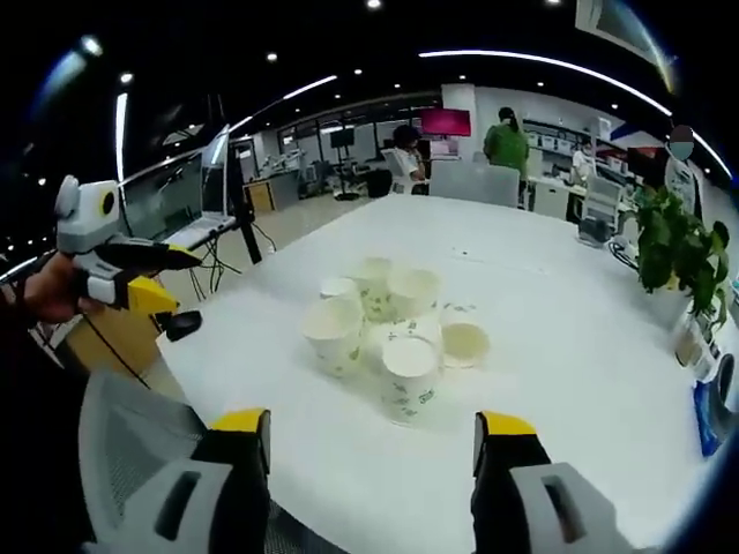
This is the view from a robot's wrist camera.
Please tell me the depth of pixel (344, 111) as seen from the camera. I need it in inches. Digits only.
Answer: 173.0
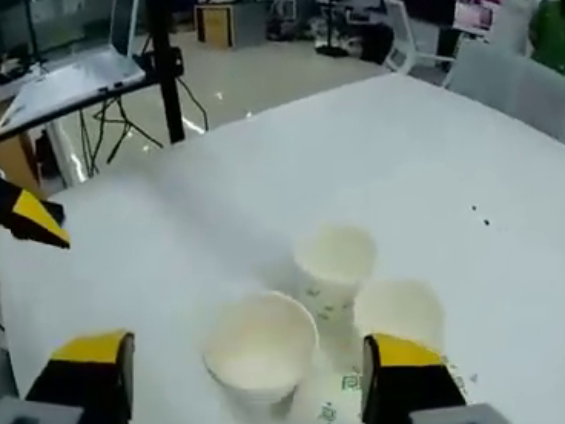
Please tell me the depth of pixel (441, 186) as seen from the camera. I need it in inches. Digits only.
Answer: 19.3
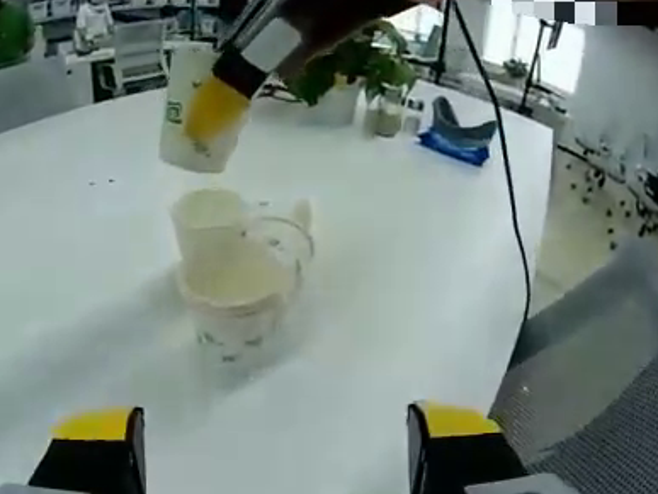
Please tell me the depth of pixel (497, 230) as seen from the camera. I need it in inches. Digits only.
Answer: 21.7
